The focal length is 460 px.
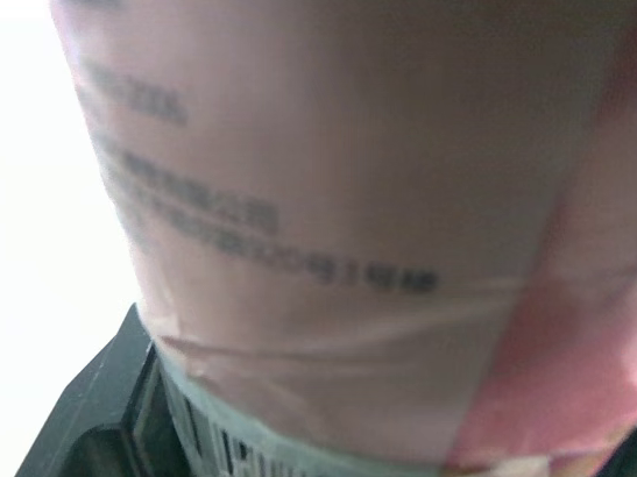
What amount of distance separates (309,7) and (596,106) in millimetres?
27

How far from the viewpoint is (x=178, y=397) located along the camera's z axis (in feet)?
0.199

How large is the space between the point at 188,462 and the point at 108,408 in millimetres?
15

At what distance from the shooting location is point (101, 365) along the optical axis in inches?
2.47

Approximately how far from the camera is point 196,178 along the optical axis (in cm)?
4.7

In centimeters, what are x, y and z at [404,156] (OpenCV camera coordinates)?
(0.8, -0.7, 4.2)

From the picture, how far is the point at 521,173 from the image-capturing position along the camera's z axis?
0.042 metres

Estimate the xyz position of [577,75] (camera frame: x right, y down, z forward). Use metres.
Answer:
(0.022, -0.014, 0.039)

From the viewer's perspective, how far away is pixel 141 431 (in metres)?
0.059

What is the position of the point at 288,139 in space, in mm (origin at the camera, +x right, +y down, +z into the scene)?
(-3, -9, 42)

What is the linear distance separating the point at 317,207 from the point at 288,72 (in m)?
0.013

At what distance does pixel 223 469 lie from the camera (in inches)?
2.38

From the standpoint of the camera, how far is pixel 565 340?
0.052m

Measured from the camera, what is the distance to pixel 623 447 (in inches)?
2.42

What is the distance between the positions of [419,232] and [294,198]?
0.013 meters

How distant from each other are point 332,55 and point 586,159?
2.5cm

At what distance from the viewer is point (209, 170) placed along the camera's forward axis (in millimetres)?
46

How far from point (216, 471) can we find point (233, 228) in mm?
36
